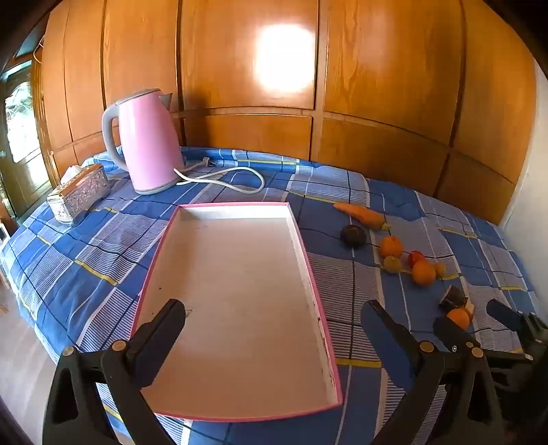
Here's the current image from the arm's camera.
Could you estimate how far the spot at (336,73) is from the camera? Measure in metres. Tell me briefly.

That's 0.359 meters.

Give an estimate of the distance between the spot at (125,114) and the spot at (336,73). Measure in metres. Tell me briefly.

They're about 0.477 meters apart.

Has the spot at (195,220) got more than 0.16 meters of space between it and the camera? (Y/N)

Y.

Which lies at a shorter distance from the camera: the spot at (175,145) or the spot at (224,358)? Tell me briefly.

The spot at (224,358) is nearer.

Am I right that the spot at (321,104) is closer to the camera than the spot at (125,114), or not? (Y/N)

N.

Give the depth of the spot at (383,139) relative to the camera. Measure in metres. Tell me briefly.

Roughly 0.434 meters.

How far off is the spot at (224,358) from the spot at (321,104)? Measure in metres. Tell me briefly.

Roughly 0.532 meters.

